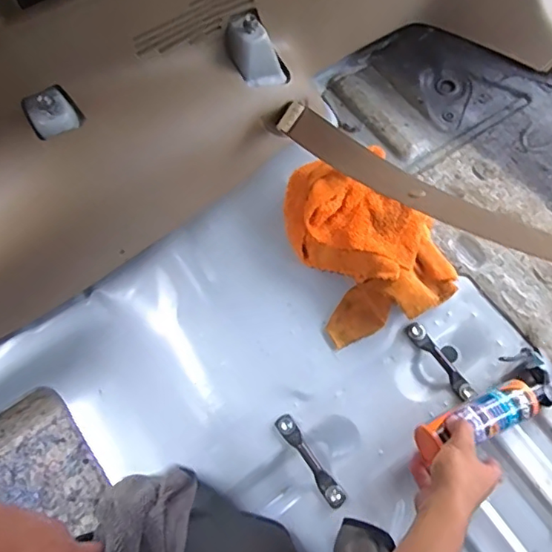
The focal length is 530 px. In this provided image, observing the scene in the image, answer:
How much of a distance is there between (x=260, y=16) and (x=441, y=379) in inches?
21.56

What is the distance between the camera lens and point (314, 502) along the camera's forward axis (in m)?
0.647

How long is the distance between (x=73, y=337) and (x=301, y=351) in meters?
0.320

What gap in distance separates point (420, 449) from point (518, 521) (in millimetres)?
150

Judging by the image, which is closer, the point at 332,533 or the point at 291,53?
the point at 332,533

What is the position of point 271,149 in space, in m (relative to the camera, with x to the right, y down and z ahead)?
(-0.006, -0.190, 0.800)

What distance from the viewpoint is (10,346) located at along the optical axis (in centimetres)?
73.9

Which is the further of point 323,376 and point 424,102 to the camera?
point 424,102

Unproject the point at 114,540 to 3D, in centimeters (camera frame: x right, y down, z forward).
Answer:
(-13.5, 22.1, 44.6)

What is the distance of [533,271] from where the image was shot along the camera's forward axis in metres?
0.758

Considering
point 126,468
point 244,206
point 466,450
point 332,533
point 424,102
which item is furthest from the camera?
point 424,102

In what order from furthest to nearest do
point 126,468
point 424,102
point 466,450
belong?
point 424,102
point 126,468
point 466,450

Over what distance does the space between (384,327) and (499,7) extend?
560 mm

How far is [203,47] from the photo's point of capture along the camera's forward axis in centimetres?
70.9

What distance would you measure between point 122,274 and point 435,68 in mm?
624

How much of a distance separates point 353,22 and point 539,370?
58.3 centimetres

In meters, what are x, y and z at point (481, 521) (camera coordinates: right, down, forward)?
(0.246, 0.293, 0.637)

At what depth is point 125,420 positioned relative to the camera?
71.4cm

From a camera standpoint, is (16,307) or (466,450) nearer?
(466,450)

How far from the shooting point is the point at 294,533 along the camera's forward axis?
25.02 inches

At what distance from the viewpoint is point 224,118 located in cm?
75.7

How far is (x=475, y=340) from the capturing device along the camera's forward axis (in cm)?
72.9

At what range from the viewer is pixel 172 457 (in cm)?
68.8
